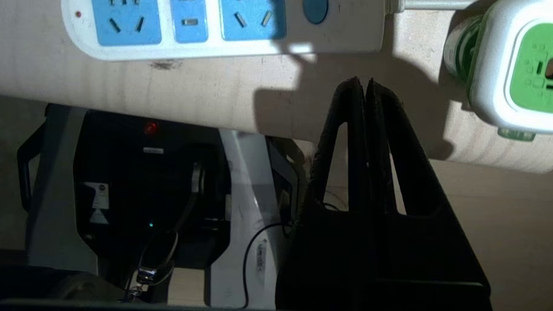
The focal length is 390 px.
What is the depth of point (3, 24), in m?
0.236
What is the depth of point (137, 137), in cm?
84.0
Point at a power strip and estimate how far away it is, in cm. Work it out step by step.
Position in the image: (279, 4)
Edge pixels: (62, 12), (383, 1)
Size in pixels = √((383 - 62)² + (12 - 1)²) = 321 px
Physical size ≈ 17.7 cm
Distance from the camera = focal length × physical size / size in pixels = 390 × 17.7 / 321 = 21.5 cm
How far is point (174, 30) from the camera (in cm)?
21.4
